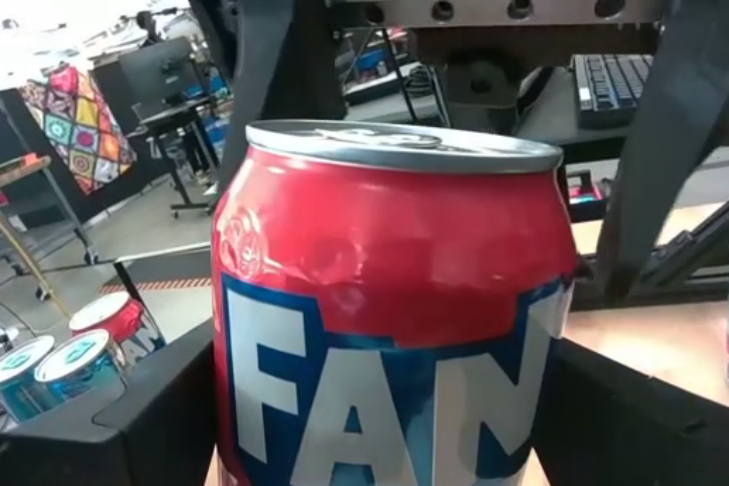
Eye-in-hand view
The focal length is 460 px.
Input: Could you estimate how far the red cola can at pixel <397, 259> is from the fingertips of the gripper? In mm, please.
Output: 53 mm
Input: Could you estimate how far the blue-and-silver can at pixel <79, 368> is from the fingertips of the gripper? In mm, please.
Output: 261 mm
